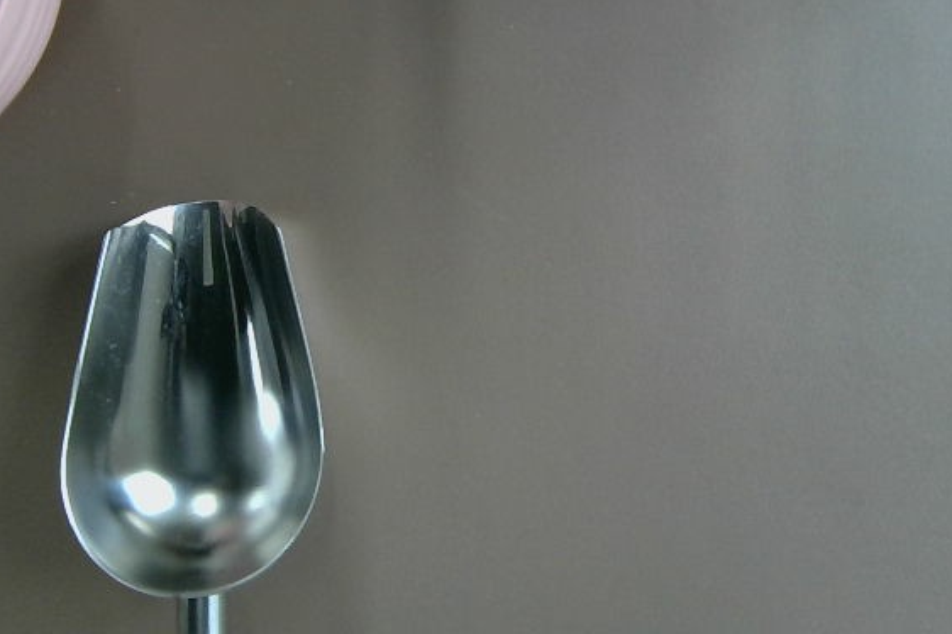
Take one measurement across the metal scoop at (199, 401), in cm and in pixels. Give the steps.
Actual span ≈ 14.6 cm
Opposite edges: (170, 595), (230, 205)
Span in pixels = sqrt((230 - 170)^2 + (595 - 205)^2) = 395 px
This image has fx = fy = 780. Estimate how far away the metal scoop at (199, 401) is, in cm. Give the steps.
Depth = focal length * actual span / span in pixels = 780 * 14.6 / 395 = 28.8 cm
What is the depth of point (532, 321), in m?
0.327
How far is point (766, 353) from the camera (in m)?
0.328
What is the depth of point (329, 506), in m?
0.326
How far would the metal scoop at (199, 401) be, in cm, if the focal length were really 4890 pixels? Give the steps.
Depth = focal length * actual span / span in pixels = 4890 * 14.6 / 395 = 180.7 cm
